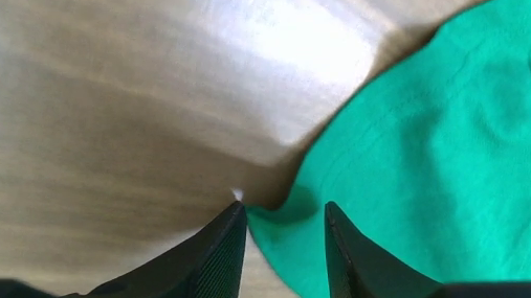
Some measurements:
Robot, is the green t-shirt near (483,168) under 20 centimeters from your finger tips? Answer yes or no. Yes
